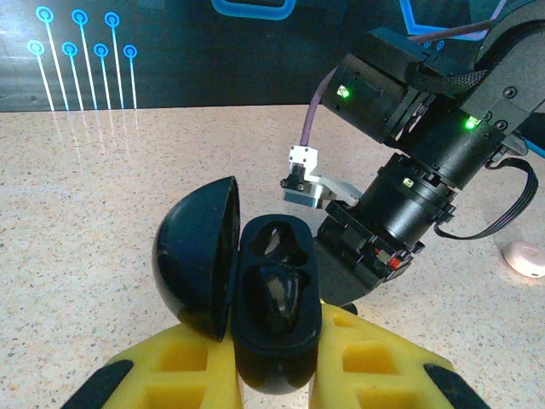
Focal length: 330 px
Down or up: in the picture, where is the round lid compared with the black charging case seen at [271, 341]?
Up

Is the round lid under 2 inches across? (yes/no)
Yes

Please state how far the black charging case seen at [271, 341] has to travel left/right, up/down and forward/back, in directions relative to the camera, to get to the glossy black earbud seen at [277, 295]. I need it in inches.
0.0 inches to the right, 0.3 inches up, 0.0 inches forward

